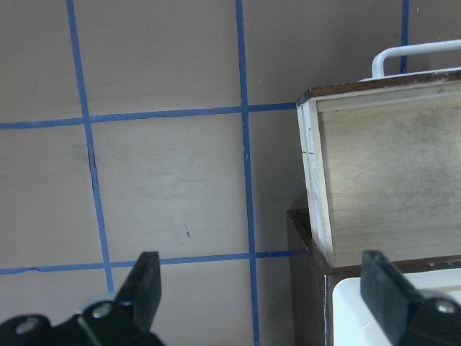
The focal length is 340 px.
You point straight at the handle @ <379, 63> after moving 137 mm to the right and 111 mm up.
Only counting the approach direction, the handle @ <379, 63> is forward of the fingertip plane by 233 mm.
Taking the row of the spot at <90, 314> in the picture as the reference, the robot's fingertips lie above it.
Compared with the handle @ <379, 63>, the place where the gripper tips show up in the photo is lower.
